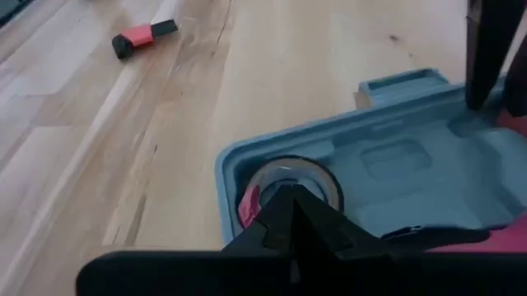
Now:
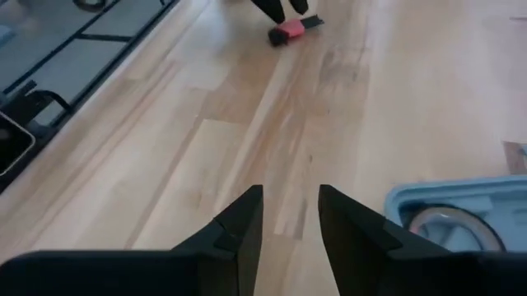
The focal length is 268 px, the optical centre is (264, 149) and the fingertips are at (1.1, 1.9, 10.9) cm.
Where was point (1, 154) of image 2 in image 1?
out of view
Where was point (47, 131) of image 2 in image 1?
out of view
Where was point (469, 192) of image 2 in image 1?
[310, 138]
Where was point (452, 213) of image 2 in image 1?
[293, 163]
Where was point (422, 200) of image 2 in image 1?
[261, 155]
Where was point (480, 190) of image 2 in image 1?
[322, 134]
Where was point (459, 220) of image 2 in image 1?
[301, 170]
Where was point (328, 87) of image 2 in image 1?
[184, 70]
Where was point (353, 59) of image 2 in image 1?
[213, 37]
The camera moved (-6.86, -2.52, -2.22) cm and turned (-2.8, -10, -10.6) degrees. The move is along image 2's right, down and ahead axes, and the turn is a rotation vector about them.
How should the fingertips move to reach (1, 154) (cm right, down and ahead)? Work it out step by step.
Same point in image 1: out of view, so can't triangulate
Depth by eye: about 21.4 cm
Right of the camera: about -21.3 cm
Down from the camera: about 0.4 cm
From the fingertips = (right, down, depth) - fingertips = (-21.3, 0.4, 21.4) - (1.1, 1.9, 10.9) = (-22.4, -1.5, 10.5) cm
Between the fingers? no
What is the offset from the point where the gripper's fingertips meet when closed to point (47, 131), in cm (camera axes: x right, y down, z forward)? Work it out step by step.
Same point in image 1: out of view, so can't triangulate
Depth by eye: about 24.6 cm
Right of the camera: about -20.2 cm
Down from the camera: about -1.7 cm
From the fingertips = (right, down, depth) - fingertips = (-20.2, -1.7, 24.6) - (1.1, 1.9, 10.9) = (-21.3, -3.6, 13.7) cm
Between the fingers? no
